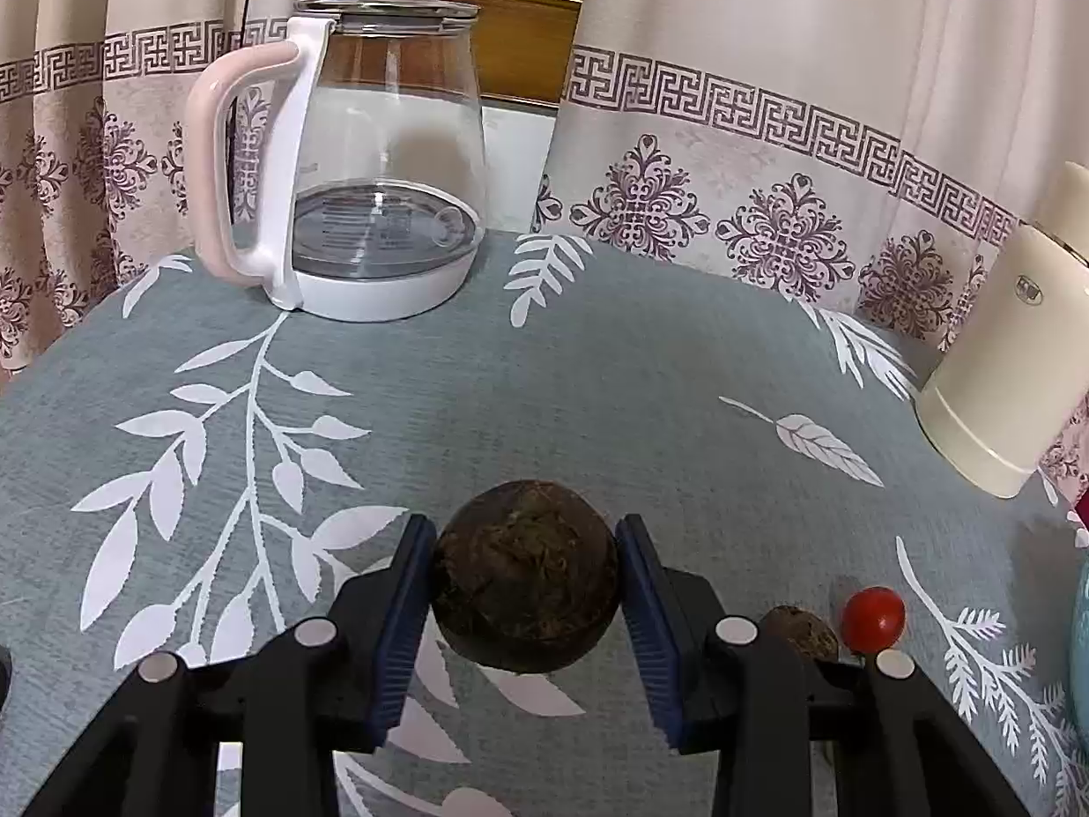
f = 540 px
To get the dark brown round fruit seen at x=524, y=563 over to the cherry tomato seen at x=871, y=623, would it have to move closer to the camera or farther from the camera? farther
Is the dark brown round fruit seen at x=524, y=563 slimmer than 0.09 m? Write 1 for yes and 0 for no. 1
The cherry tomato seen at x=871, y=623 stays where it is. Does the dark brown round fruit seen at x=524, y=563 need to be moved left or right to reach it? right
